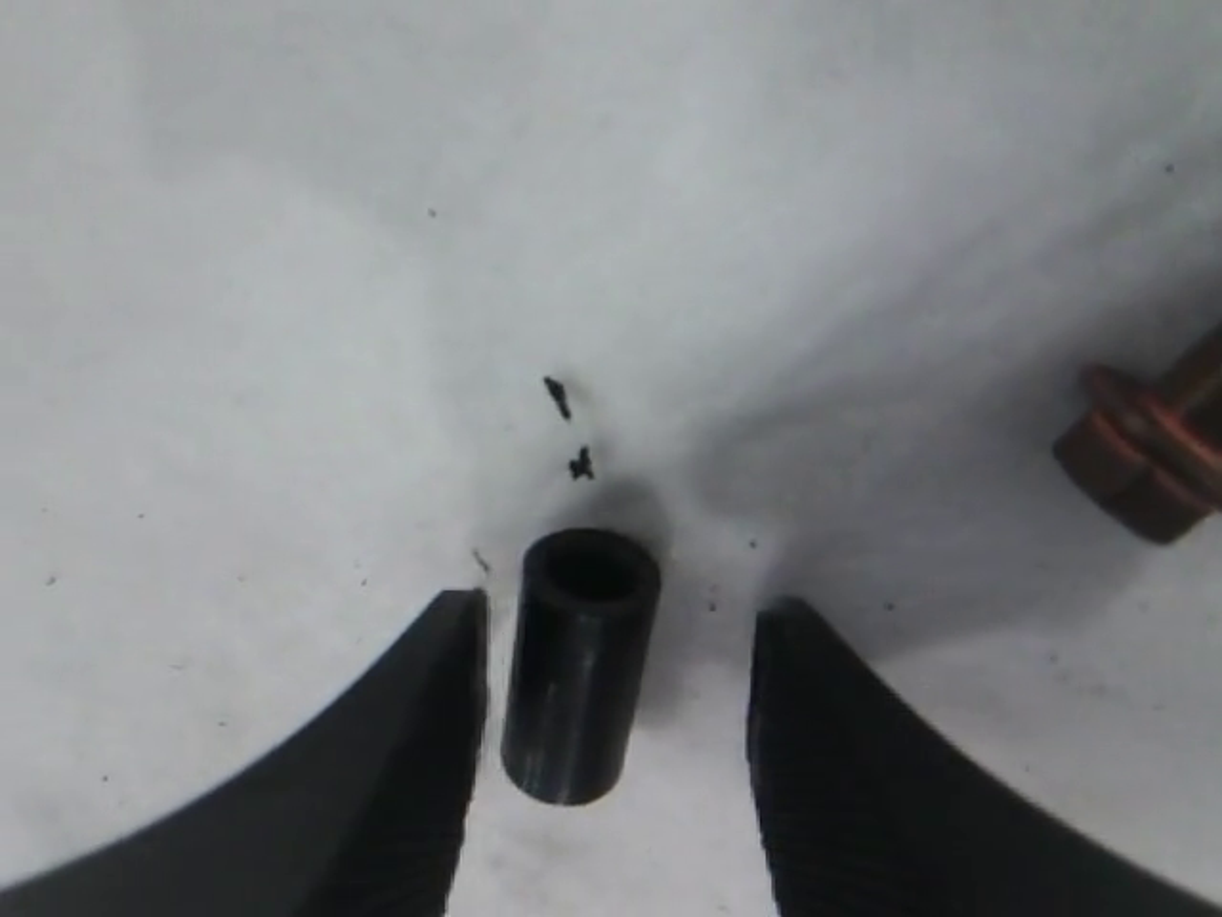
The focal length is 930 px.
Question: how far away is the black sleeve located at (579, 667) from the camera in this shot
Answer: It's 116 millimeters away.

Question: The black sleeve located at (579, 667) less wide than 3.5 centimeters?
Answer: yes

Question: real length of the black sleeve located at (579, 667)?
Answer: It comes to about 38 millimeters.

